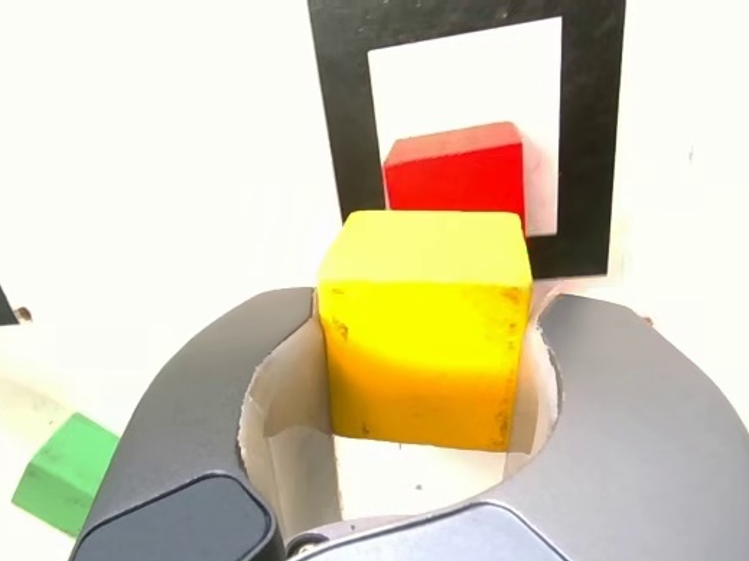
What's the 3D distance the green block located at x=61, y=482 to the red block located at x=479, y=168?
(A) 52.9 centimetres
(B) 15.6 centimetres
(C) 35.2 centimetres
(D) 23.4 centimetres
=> (D) 23.4 centimetres
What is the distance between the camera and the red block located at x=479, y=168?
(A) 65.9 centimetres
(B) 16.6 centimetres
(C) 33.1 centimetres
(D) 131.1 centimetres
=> (B) 16.6 centimetres
